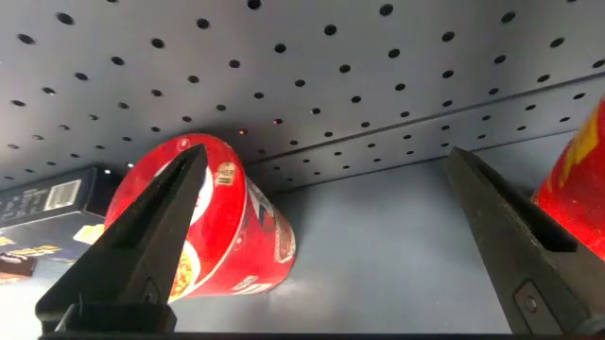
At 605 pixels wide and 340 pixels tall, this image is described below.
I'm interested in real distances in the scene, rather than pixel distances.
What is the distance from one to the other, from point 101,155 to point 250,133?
0.112 m

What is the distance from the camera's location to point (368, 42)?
145 mm

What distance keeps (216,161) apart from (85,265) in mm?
107

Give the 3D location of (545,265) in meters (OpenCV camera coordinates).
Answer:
(0.058, 0.022, 0.073)

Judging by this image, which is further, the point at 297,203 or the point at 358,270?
the point at 297,203

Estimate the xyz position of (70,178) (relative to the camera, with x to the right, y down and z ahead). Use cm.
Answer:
(-17.4, 0.3, 22.9)

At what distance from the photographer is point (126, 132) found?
19.8 centimetres

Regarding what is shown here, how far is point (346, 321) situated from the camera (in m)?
0.212

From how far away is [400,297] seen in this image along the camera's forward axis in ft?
0.675

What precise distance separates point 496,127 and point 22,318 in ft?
1.596

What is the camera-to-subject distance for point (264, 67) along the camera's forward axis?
0.155 meters

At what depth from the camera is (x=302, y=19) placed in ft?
0.438

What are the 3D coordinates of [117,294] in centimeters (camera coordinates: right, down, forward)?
(-4.0, 2.6, 6.6)

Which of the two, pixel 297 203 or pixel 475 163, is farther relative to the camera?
pixel 297 203

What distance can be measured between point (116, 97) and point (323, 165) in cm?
14.4

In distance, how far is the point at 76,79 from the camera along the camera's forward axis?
158 mm

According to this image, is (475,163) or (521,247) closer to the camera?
(521,247)

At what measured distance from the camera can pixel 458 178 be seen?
0.116 meters

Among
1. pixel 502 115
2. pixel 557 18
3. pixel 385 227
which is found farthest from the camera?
pixel 385 227

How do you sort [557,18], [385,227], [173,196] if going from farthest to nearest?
1. [385,227]
2. [557,18]
3. [173,196]

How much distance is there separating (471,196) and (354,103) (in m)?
0.093

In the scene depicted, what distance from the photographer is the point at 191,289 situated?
0.477ft

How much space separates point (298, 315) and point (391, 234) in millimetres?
90
